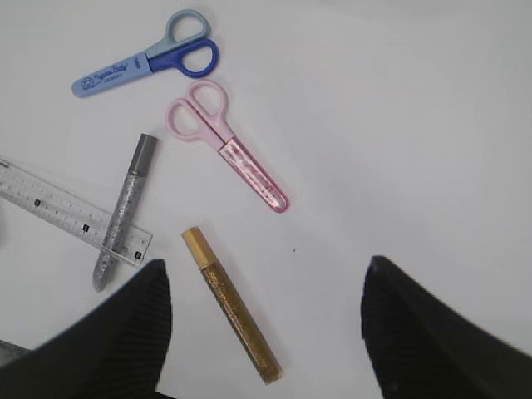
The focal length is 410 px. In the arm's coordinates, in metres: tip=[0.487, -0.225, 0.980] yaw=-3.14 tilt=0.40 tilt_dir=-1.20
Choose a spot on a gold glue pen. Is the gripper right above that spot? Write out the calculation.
Gold glue pen: at (233, 302)
Where the gripper would land: (297, 203)
Gap right in the image: about -0.046 m
Gap up in the image: about -0.074 m
Image right, in the arm's axes = (cos(yaw), sin(yaw)) = (cos(-3.14), sin(-3.14)) = (-1.000, -0.002)
Image up, in the arm's axes = (-sin(yaw), cos(yaw)) = (0.002, -1.000)
Move = gap right * image right + gap up * image up = -0.046 * (-1.000, -0.002) + (-0.074) * (0.002, -1.000) = (0.046, 0.074) m
Goal = tip + move = (0.487, -0.225) + (0.046, 0.074) = (0.533, -0.151) m
Length of the move = sqrt(0.046^2 + 0.074^2) = 0.087 m
Lined up (within 0.02 m)? 0.087 >= 0.02, so no
